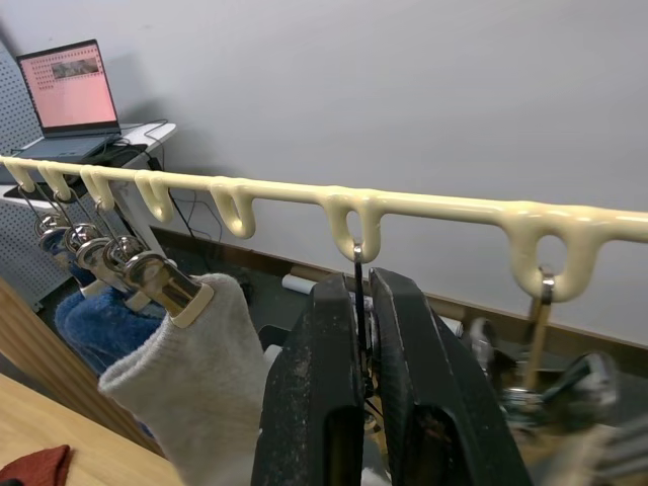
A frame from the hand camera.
Which one is closer up, the spot at pixel (125, 159) or the spot at pixel (1, 343)?
The spot at pixel (1, 343), by the look of it.
Tell me how far it is between the spot at pixel (66, 90) and the spot at pixel (1, 343). I need it in millimeters.
It's about 878 millimetres.
Distance, the spot at pixel (407, 303) to the spot at pixel (125, 159)? I need it in millimeters.
Looks like 1004 millimetres.
how much further is the spot at pixel (66, 90) than the spot at pixel (51, 407) from the cam
I need it in millimeters.
676 millimetres, approximately.
please estimate depth for the spot at pixel (407, 303)
I need it in millimeters.
78 millimetres from the camera.
